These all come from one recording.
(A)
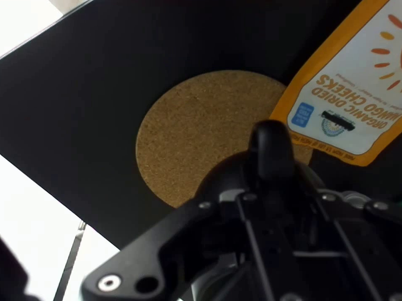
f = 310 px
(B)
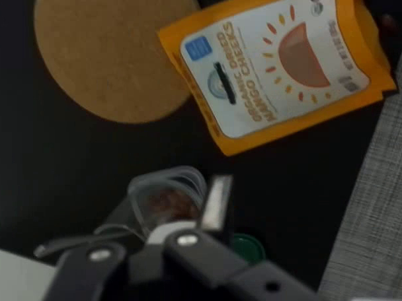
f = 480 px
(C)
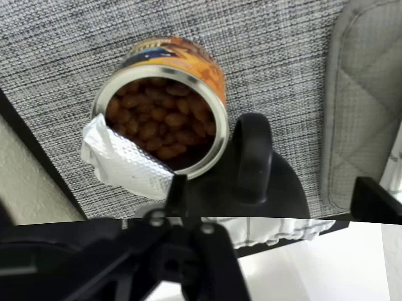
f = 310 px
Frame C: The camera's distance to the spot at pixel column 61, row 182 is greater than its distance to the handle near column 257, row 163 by 0.12 metres.
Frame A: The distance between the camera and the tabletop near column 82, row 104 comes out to 0.27 metres.
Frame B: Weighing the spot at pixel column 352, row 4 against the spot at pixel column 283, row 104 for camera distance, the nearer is the spot at pixel column 352, row 4.
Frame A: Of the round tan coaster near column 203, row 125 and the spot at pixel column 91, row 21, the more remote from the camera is the round tan coaster near column 203, row 125.
